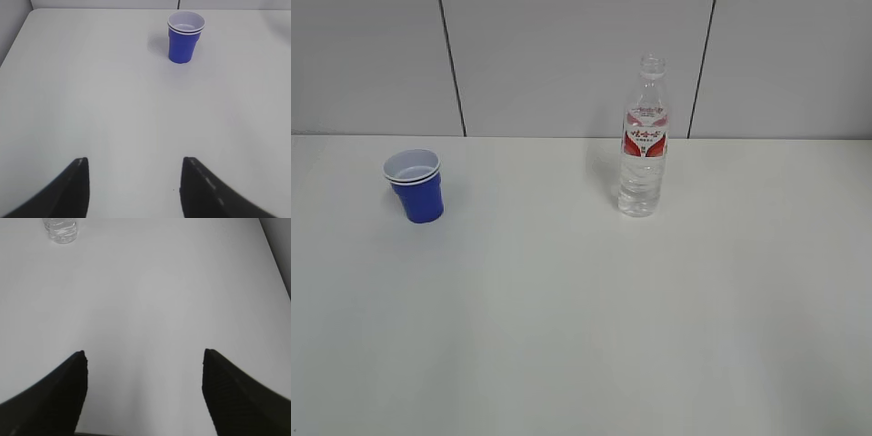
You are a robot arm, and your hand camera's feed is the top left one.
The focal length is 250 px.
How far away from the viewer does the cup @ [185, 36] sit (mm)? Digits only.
471

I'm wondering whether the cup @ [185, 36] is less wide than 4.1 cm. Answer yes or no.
No

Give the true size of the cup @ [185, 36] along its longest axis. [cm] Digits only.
10.4

